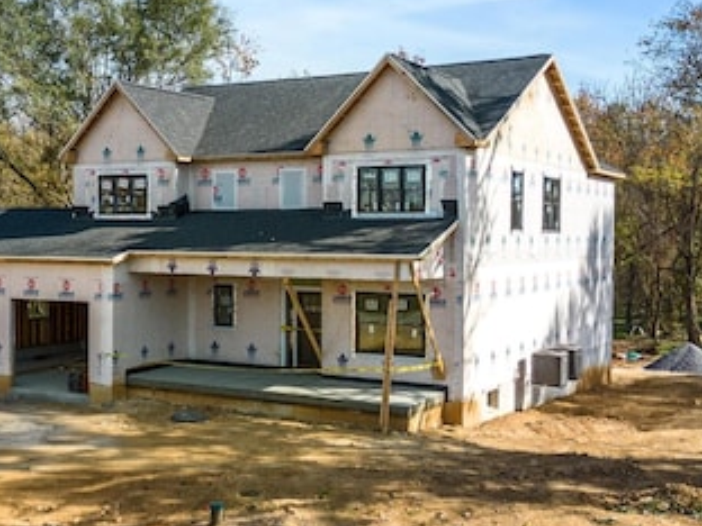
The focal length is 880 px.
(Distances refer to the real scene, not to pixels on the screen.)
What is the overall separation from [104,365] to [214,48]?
23.7m

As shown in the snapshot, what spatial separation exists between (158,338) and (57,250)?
3.39 m

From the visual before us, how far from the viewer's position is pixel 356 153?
2100 cm

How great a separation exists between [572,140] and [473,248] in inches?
292

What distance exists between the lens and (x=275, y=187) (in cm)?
2274

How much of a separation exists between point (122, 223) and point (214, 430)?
8489 millimetres

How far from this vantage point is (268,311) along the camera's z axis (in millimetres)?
22429

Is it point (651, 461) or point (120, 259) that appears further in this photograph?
point (120, 259)

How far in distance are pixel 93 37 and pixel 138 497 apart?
30.5 meters

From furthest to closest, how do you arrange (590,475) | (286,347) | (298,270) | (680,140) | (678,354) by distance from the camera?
(680,140) > (678,354) > (286,347) > (298,270) > (590,475)

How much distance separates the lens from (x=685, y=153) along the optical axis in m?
38.0

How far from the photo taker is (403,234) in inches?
750

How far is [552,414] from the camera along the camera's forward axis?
73.9 ft

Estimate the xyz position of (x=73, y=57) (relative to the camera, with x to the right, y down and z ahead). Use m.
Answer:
(-12.29, -9.12, 37.55)

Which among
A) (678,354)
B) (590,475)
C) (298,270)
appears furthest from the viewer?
(678,354)

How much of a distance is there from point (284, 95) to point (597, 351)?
1232 centimetres

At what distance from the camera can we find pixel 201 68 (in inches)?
1587

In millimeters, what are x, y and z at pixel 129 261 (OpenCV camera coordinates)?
(-5277, -30, 20368)

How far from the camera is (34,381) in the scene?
22.2 meters

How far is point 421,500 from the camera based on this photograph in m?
12.2

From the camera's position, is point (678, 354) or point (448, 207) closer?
point (448, 207)

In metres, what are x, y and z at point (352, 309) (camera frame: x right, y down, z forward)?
(-0.02, 1.10, 21.10)
